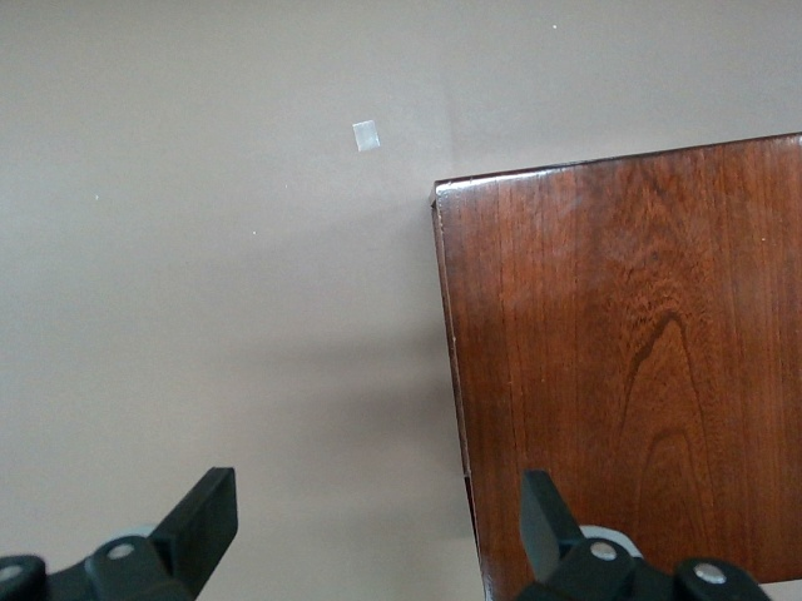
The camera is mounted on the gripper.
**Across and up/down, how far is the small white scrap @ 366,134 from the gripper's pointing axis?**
Aligning the claw with the small white scrap @ 366,134 in gripper coordinates takes 3.2 centimetres to the left and 21.7 centimetres up.

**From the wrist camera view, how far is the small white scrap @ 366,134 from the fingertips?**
Around 44.3 centimetres to the small white scrap @ 366,134.

